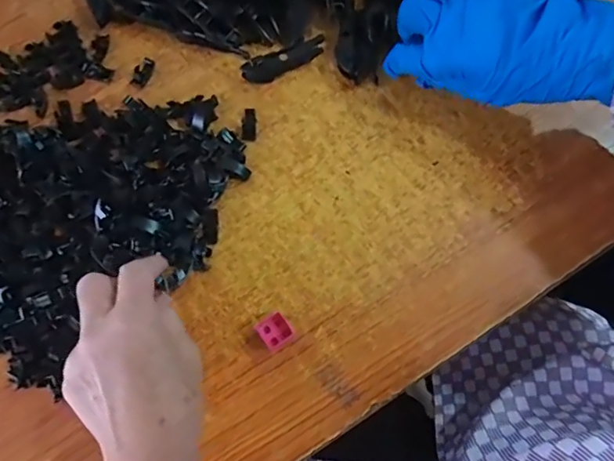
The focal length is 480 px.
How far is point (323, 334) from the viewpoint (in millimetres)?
355

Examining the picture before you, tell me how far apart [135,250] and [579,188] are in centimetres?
34.8

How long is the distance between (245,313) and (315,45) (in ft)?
0.762

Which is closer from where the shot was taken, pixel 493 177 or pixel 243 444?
pixel 243 444

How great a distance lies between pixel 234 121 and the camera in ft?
1.321

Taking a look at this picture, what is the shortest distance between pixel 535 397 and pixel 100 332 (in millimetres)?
329

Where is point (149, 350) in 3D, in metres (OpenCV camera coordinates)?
(-0.090, 0.068, 0.275)

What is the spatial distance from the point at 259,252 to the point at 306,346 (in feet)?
0.262

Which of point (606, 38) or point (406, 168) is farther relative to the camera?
point (406, 168)

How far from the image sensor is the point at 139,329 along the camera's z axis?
10.90 inches

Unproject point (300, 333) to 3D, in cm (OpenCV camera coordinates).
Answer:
(-0.5, 7.6, 35.5)

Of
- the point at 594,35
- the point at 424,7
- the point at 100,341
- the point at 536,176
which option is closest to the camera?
the point at 100,341

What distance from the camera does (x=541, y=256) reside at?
36.4 cm

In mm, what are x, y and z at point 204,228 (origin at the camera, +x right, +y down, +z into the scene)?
(-79, -2, 373)

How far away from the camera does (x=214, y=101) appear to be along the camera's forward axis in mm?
405

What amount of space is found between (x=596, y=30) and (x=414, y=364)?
24.9 centimetres

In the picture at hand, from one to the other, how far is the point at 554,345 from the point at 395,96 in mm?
259

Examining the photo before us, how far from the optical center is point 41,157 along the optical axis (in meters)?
0.375

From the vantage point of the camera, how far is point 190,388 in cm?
28.3

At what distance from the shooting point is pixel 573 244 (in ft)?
1.207

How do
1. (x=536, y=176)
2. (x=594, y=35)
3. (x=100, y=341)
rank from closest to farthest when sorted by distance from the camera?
(x=100, y=341), (x=594, y=35), (x=536, y=176)

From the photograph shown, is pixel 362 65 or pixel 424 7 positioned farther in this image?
pixel 362 65

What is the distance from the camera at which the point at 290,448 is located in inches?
13.22
